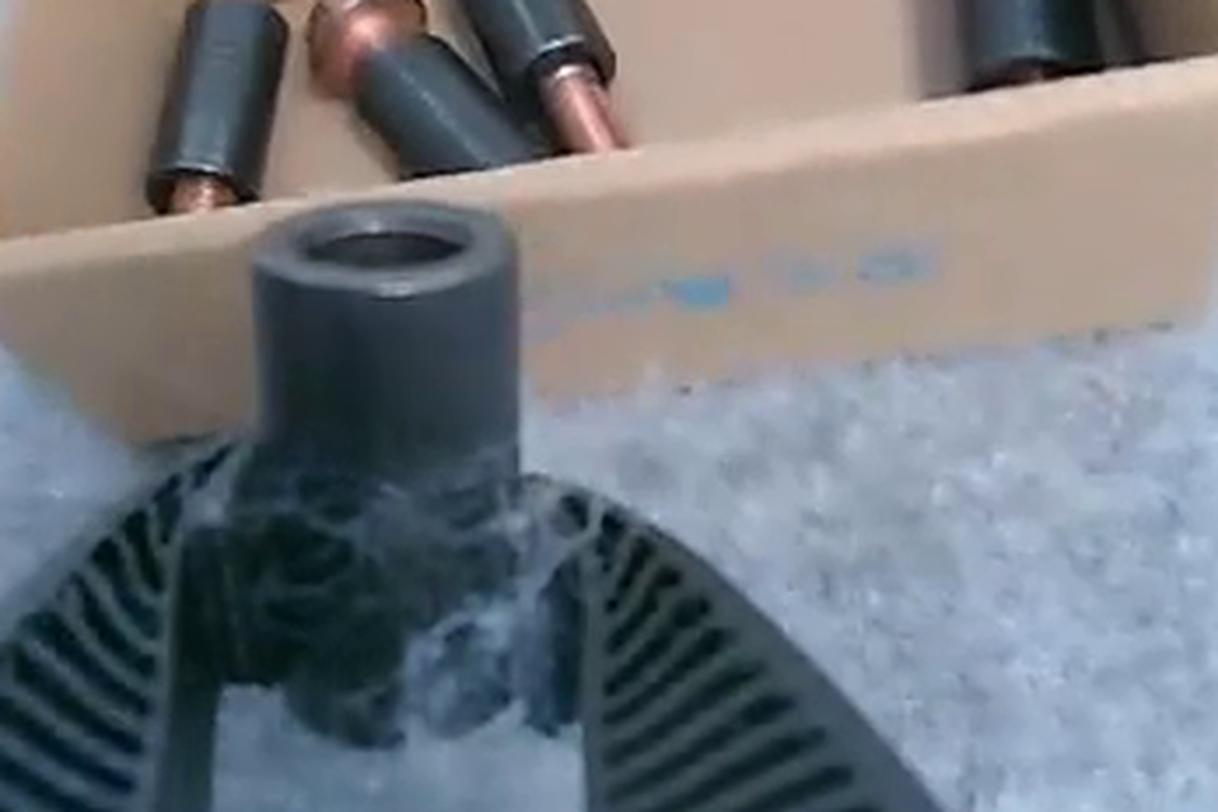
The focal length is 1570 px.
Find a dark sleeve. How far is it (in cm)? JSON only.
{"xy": [379, 404], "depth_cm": 9.3}
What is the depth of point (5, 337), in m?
0.206
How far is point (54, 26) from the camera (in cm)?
23.2
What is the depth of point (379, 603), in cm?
9.4
